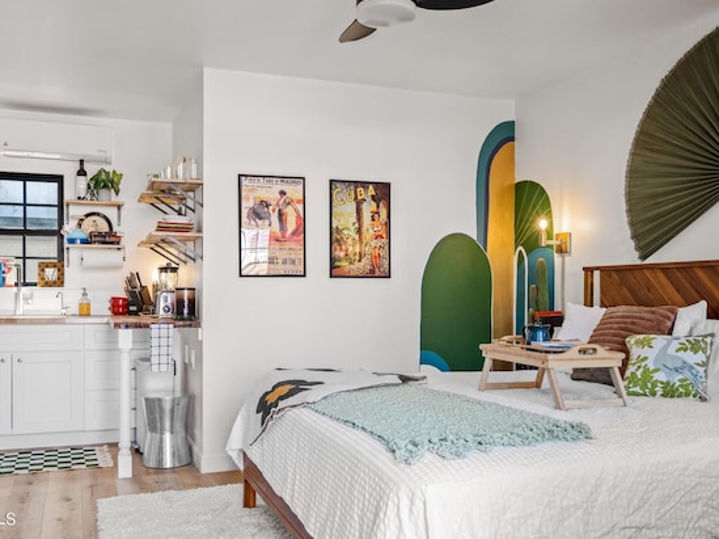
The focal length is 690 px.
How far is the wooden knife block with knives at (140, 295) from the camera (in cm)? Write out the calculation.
Edges: (134, 271), (142, 312)
Real span ~ 34.4 cm
Span in pixels = sqrt((142 - 134)**2 + (312 - 271)**2) = 42 px
Depth = focal length * real span / span in pixels = 690 * 34.4 / 42 = 565.1 cm
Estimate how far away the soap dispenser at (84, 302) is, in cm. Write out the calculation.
Edges: (84, 287), (84, 316)
Real span ~ 23.3 cm
Span in pixels = 316 - 287 = 29 px
Depth = focal length * real span / span in pixels = 690 * 23.3 / 29 = 554.4 cm
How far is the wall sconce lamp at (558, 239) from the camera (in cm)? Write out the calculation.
Edges: (537, 226), (571, 243)
Real span ~ 25.9 cm
Span in pixels = sqrt((571 - 537)**2 + (243 - 226)**2) = 38 px
Depth = focal length * real span / span in pixels = 690 * 25.9 / 38 = 470.3 cm
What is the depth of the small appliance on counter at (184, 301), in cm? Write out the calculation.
Edges: (185, 287), (185, 319)
Real span ~ 22.4 cm
Span in pixels = 319 - 287 = 32 px
Depth = focal length * real span / span in pixels = 690 * 22.4 / 32 = 483.0 cm
